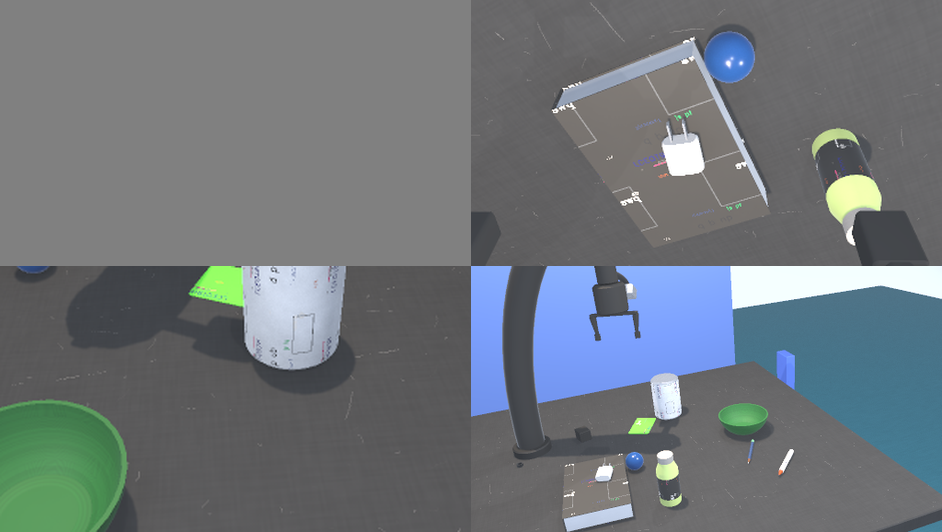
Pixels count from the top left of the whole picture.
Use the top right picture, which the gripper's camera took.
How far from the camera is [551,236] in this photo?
1.706ft

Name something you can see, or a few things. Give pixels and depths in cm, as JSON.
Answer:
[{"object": "ball", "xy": [729, 57], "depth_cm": 34.4}, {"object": "book", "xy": [637, 131], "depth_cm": 39.0}, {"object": "bottle", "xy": [845, 177], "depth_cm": 38.2}, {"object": "charger", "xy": [682, 153], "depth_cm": 38.4}]

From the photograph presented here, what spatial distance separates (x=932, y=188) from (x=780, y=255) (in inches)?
7.02

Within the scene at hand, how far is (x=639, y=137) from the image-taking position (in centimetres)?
39.4

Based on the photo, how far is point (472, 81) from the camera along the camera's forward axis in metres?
0.40

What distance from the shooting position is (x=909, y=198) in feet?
1.60

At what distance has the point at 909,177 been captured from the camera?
0.47m

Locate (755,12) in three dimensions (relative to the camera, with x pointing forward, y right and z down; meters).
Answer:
(0.363, 0.038, -0.094)

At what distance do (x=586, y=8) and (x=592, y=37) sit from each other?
0.02m

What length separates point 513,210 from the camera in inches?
19.48

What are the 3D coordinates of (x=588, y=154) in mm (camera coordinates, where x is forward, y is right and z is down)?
(405, -102, 18)

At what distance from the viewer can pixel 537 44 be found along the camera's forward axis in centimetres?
37.9

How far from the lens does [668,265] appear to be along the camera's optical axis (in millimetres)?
551
